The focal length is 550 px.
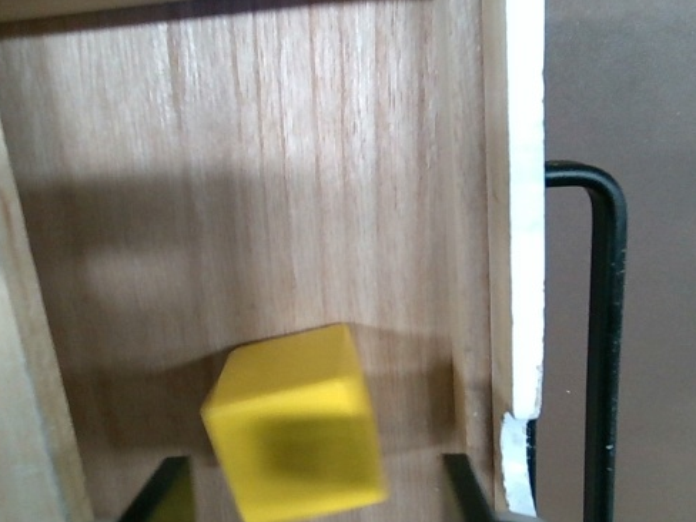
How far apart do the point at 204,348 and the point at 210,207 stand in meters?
0.058

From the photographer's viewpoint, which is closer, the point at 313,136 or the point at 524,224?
the point at 524,224

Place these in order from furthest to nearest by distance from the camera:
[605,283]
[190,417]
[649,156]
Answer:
[649,156], [190,417], [605,283]

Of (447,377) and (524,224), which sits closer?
(524,224)

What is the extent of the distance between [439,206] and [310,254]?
0.053 m

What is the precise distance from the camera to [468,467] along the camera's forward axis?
0.466ft

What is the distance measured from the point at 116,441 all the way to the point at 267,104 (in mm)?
154

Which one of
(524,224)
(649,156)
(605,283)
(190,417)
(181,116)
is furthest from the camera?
(649,156)

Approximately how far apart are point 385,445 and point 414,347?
4.4 centimetres

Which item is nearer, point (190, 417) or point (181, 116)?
point (181, 116)

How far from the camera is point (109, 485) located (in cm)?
23.5

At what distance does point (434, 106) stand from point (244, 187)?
7.6 centimetres

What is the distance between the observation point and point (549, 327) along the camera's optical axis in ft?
1.091

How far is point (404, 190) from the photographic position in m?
0.207

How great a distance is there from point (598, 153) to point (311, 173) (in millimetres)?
187

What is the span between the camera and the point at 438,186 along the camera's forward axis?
20.5 centimetres

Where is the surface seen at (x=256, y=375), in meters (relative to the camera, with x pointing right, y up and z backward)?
(-0.030, -0.038, -0.183)

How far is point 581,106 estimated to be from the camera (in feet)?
0.997

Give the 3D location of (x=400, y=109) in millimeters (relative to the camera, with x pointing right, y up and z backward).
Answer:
(19, 55, -199)

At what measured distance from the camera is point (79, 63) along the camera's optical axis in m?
0.198

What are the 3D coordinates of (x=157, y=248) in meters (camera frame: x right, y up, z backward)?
(-0.074, 0.005, -0.216)

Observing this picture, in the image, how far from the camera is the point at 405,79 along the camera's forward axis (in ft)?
0.644

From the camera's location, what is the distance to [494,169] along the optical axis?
149 mm
